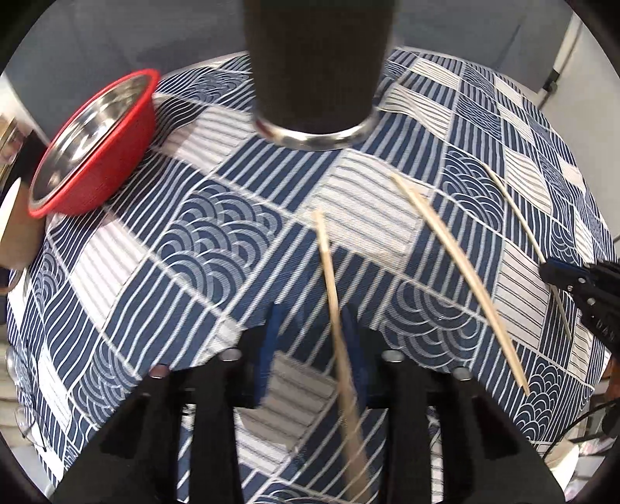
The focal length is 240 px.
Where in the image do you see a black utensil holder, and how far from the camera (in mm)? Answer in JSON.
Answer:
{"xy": [316, 66], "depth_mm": 111}

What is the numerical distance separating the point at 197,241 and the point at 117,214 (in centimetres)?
9.3

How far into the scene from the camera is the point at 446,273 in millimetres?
138

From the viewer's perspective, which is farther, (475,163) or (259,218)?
(475,163)

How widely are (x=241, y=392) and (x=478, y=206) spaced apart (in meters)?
0.20

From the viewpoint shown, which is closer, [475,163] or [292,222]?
[292,222]

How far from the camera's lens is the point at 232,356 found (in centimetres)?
7.5

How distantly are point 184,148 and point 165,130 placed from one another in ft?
0.16

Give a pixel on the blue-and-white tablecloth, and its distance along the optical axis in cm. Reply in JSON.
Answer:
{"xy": [217, 233], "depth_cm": 14.6}

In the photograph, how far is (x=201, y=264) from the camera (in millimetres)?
139

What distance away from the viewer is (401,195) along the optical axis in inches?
6.24

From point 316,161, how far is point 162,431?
17.7cm

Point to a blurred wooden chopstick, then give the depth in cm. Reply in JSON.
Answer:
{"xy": [333, 295], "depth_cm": 13.3}

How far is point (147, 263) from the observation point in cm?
13.9

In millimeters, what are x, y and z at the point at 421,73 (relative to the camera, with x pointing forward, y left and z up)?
(239, -160, 255)

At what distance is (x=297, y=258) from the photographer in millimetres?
141

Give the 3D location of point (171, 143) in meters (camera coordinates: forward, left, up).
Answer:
(0.179, 0.127, 0.102)

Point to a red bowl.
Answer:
(97, 144)

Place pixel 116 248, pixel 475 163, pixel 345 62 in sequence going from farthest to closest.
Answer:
1. pixel 475 163
2. pixel 116 248
3. pixel 345 62

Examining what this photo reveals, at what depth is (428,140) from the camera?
0.18m

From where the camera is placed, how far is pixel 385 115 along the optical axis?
192 millimetres
